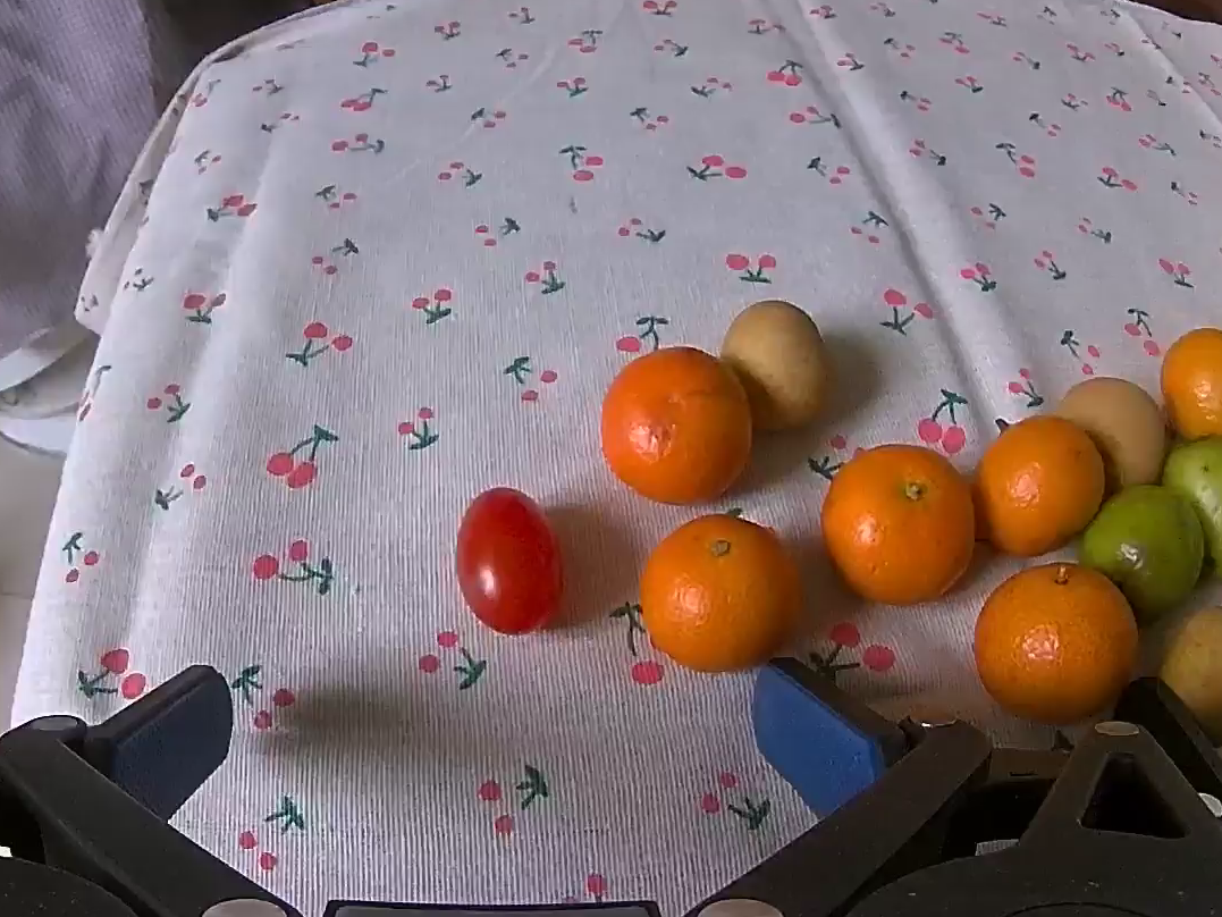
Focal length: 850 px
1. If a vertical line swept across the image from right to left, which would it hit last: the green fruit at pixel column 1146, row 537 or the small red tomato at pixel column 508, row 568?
the small red tomato
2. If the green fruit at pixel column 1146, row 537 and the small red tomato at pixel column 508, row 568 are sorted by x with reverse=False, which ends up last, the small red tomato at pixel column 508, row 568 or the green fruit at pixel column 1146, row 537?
the green fruit
